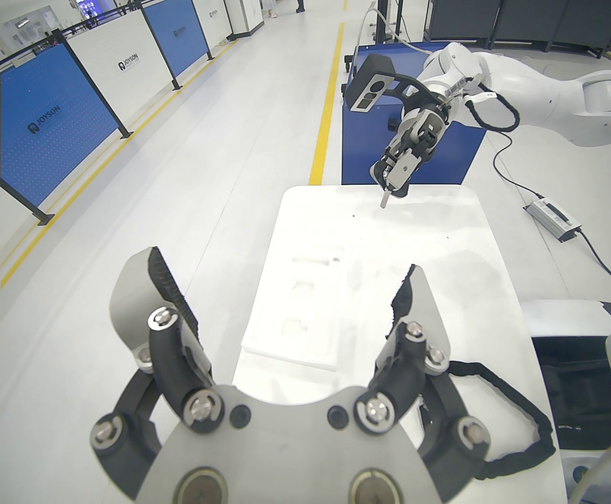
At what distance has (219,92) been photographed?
310.3cm

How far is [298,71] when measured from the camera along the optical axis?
3.08 meters

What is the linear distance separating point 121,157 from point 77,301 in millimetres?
1831

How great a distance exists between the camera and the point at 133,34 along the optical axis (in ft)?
8.62

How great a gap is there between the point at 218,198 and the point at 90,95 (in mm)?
2107

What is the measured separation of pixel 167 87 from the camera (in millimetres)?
3483

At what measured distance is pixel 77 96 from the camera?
2.12 metres

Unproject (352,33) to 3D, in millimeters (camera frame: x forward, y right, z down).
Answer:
(3813, 1066, -3957)

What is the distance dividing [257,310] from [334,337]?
7.03 inches

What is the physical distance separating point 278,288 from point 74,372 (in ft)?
4.54

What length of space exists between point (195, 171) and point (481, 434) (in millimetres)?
2342

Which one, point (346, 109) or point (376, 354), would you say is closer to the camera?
point (376, 354)

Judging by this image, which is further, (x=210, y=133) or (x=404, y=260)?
(x=210, y=133)

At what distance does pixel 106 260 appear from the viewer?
1572 millimetres

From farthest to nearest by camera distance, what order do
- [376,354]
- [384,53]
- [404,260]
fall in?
[384,53], [404,260], [376,354]

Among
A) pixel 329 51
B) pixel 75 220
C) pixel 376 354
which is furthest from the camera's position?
pixel 329 51

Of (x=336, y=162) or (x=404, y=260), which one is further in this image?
(x=336, y=162)

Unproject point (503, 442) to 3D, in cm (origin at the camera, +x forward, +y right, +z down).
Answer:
(34.3, 35.6, 31.3)

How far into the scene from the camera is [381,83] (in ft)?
0.90

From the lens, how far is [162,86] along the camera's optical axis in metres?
3.24

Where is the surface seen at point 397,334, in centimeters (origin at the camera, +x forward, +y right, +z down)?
(8.4, 3.9, 2.9)

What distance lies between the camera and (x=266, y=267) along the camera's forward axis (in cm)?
58.2

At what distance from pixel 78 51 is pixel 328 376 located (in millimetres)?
3639
